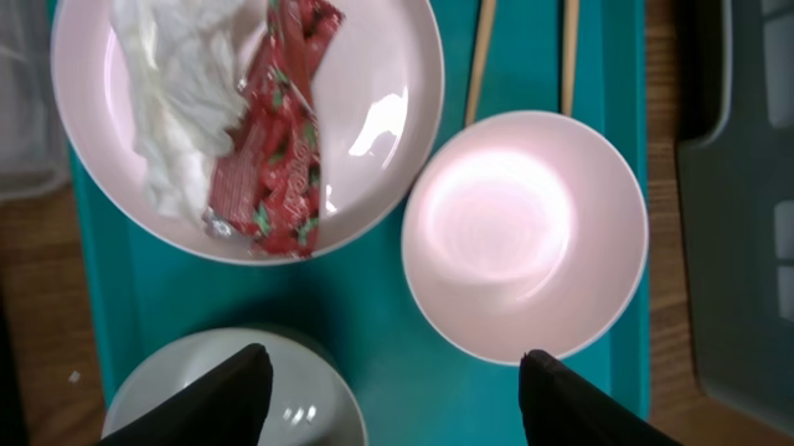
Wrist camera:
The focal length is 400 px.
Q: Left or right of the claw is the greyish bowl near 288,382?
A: left
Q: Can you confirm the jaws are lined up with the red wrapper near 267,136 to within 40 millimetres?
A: no
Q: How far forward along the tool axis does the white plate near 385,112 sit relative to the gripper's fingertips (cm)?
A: 15.4 centimetres
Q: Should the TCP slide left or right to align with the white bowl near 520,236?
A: right
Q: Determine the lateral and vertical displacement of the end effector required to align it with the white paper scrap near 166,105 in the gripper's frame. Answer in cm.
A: left 10.9 centimetres, up 4.0 centimetres
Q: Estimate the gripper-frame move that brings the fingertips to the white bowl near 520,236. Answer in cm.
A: right 6.9 centimetres, down 3.3 centimetres, forward 13.0 centimetres
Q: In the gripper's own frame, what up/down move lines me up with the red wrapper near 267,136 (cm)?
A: up 2.7 centimetres
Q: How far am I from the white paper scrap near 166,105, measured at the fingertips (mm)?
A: 169 millimetres
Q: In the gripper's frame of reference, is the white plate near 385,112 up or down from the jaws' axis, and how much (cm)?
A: up 3.1 centimetres
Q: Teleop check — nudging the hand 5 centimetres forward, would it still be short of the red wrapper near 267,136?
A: yes
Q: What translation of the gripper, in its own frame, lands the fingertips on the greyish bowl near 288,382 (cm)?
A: left 5.9 centimetres, down 10.0 centimetres, forward 8.7 centimetres
